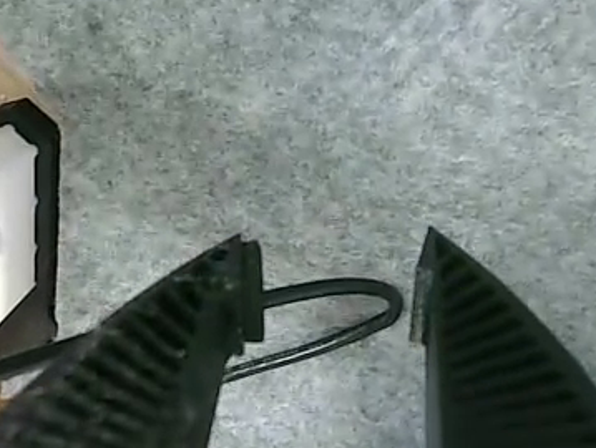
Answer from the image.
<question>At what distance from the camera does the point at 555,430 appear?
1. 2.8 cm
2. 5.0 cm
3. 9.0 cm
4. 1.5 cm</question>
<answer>3</answer>
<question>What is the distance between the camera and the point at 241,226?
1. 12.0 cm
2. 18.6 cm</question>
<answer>2</answer>
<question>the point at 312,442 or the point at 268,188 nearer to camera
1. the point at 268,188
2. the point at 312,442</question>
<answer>1</answer>
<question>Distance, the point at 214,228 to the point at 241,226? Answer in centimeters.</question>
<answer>0.7 cm</answer>
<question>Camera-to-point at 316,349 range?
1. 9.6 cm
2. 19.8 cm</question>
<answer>2</answer>
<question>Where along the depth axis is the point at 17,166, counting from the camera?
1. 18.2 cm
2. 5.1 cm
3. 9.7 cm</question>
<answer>1</answer>
